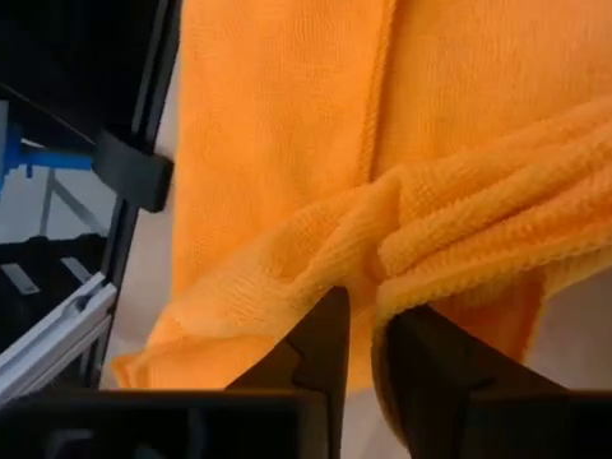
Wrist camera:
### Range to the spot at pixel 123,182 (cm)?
20.1

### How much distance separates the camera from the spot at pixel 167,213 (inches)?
7.7

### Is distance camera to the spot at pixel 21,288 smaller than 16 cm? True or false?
false

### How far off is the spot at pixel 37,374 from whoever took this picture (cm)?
21.7

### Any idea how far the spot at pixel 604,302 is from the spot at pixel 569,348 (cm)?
1.5

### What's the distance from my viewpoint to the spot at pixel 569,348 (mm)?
100

